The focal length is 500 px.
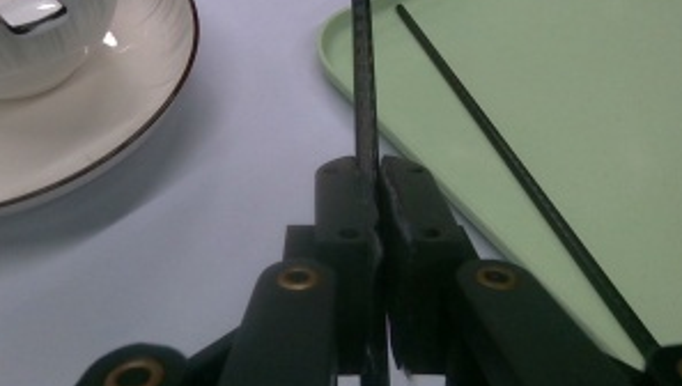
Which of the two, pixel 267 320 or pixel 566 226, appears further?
pixel 566 226

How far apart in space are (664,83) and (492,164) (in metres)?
0.126

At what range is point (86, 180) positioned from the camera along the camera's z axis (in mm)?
190

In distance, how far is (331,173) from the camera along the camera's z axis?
4.11 inches

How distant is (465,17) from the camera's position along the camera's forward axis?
0.294m

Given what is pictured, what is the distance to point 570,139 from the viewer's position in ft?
0.835

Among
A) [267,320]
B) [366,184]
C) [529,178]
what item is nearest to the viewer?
[267,320]

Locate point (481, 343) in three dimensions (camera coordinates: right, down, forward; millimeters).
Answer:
(18, 19, 65)

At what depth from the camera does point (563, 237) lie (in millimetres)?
224

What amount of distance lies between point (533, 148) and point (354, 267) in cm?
19.6

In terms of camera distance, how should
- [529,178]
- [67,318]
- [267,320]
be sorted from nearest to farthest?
[267,320] < [67,318] < [529,178]

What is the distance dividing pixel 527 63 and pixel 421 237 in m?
0.234

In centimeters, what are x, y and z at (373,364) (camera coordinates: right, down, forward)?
(0.5, 2.9, 8.6)

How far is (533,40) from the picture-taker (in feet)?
0.952

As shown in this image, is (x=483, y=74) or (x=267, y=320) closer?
(x=267, y=320)

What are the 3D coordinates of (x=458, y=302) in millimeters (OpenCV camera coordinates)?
(17, 16, 73)

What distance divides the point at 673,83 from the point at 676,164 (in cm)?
5.9

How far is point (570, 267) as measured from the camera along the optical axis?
21.8 cm

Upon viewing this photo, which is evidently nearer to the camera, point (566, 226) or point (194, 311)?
point (194, 311)

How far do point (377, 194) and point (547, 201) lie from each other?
158 millimetres

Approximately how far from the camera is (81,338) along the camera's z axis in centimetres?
18.4

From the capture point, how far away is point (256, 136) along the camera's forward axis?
0.238m

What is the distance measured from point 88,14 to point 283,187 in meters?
0.108
